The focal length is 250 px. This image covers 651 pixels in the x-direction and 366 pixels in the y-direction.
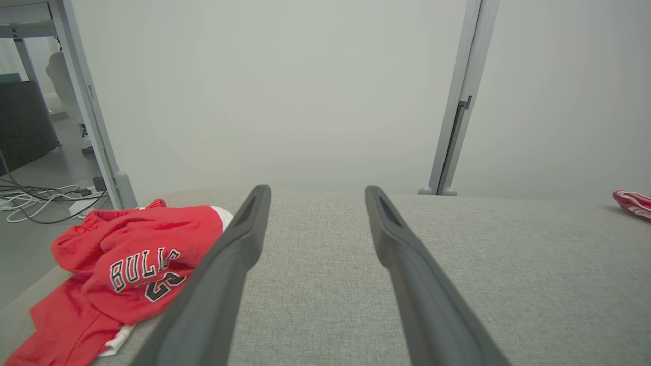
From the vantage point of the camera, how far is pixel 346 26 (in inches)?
22.54

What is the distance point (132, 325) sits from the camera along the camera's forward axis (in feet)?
0.656

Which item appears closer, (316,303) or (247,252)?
(247,252)

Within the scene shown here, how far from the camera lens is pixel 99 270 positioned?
20.1 centimetres

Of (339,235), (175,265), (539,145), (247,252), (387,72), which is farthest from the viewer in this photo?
(539,145)

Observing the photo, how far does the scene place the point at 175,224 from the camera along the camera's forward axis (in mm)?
251

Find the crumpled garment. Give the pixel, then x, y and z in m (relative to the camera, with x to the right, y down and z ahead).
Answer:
(126, 254), at (-0.172, 0.067, 0.209)

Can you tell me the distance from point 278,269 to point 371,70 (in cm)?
52.5

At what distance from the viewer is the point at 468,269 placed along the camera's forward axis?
0.265m

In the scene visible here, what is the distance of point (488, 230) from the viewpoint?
13.06 inches

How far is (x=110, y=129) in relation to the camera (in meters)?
0.722

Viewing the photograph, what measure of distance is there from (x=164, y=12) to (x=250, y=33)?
0.217 meters

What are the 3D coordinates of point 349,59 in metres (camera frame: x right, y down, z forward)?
(0.059, -0.285, 0.602)

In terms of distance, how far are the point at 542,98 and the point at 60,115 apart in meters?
3.247

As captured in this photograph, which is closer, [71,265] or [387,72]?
[71,265]

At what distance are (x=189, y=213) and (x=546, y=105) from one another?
822mm

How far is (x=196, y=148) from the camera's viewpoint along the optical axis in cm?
73.0

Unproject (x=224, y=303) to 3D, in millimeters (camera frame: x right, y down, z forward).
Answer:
(-26, 32, 63)
